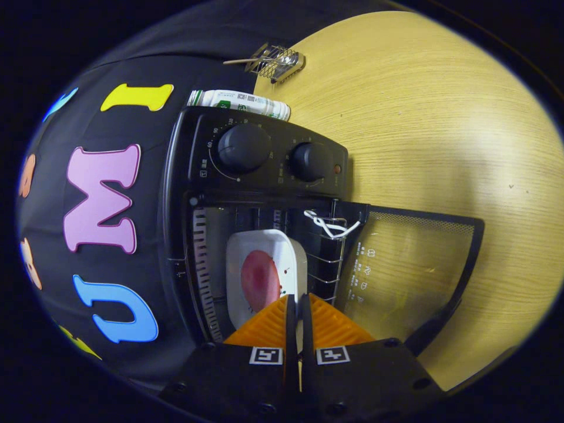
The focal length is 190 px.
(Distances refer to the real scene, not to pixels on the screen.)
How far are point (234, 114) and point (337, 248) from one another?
6.50 inches

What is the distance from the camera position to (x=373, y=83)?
18.1 centimetres

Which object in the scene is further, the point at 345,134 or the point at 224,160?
the point at 345,134

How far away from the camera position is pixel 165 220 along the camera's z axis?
0.335ft

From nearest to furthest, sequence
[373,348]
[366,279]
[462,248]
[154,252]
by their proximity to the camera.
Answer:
[373,348] → [462,248] → [366,279] → [154,252]

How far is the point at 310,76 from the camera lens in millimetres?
272

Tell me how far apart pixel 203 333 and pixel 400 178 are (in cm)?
25.2

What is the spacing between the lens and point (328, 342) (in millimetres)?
74

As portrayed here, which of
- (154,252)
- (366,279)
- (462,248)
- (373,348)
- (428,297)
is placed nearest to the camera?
(373,348)

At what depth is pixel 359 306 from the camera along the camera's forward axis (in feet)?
0.684

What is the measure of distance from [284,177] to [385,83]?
8.12 inches

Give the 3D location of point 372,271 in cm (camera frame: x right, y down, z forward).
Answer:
(10.5, 8.0, 19.7)

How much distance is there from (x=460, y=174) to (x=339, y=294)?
9.04 inches

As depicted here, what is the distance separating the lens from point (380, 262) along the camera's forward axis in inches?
7.42

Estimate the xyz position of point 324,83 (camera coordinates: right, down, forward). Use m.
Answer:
(0.063, -0.249, 0.250)

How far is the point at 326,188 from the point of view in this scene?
0.176 meters

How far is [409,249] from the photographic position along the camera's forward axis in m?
0.161

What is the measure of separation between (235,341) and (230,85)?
2.922ft

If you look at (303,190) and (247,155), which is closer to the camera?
(247,155)

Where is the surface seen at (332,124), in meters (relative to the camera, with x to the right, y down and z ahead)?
(0.071, -0.147, 0.250)

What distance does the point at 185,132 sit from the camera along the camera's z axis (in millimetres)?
101

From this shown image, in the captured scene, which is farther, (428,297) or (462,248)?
(428,297)

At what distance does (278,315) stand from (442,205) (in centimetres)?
17.7
